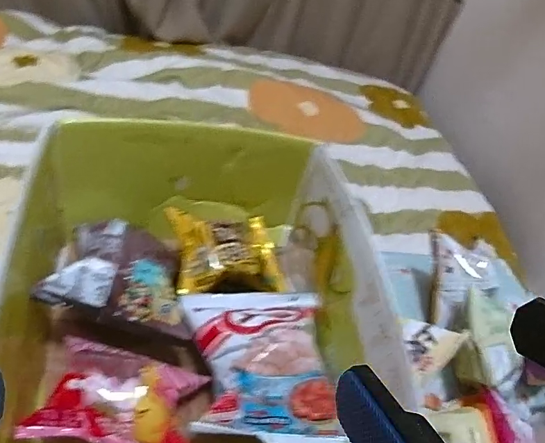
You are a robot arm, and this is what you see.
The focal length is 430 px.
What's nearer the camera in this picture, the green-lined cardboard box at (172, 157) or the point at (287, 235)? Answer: That would be the green-lined cardboard box at (172, 157).
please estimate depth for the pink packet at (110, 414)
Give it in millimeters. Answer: Roughly 235 mm from the viewpoint.
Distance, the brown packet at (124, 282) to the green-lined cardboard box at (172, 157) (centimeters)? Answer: Estimated: 14.1 cm.
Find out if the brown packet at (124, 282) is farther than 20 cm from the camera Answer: yes
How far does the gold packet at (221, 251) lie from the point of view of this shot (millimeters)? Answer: Roughly 373 mm from the viewpoint.
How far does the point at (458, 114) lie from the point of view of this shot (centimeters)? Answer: Somewhere near 137.1 cm.
